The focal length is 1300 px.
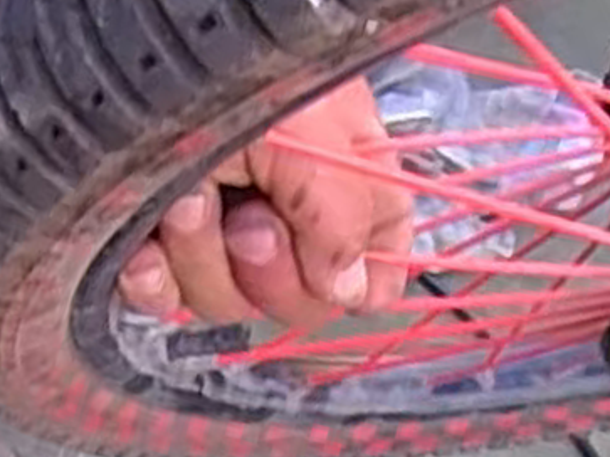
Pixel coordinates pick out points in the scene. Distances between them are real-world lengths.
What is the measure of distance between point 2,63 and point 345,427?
1.107ft

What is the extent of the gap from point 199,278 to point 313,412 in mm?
207

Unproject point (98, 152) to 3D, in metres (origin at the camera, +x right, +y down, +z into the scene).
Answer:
(-0.040, -0.015, 0.251)

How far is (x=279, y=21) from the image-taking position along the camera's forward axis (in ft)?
0.714

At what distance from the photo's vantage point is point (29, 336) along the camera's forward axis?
1.148 feet

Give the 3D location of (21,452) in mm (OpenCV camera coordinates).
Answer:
(-168, 132, 760)

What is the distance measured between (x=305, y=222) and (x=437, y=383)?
0.864 ft

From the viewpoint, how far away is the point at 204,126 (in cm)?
24.7

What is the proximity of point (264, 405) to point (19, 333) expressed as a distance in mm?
197

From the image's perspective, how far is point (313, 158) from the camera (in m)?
0.314

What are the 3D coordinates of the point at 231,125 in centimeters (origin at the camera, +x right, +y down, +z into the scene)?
(-1.4, -2.0, 25.2)

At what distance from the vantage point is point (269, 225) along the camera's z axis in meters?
0.333

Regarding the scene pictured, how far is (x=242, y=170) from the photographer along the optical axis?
0.324m

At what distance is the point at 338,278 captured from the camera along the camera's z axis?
0.342m

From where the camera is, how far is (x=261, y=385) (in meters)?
0.518

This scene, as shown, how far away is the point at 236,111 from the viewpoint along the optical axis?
245mm
